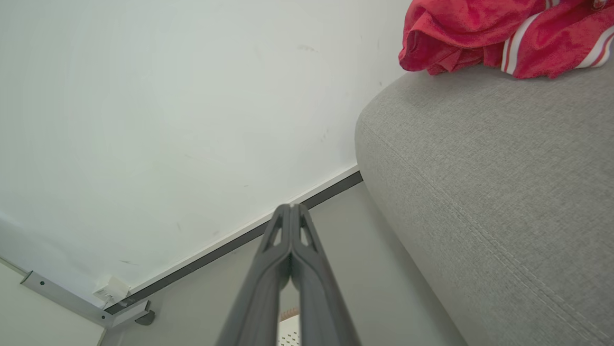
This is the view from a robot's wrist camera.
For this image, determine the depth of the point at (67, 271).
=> about 86.9cm
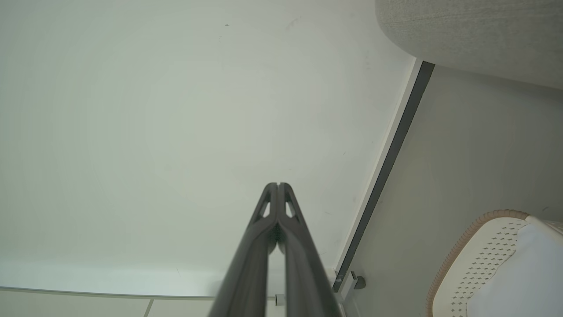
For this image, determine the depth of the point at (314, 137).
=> about 71.6cm
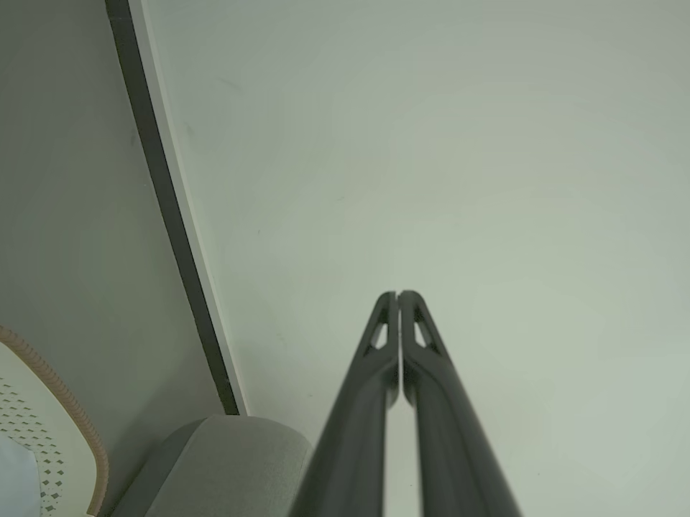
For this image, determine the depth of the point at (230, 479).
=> about 61.5cm
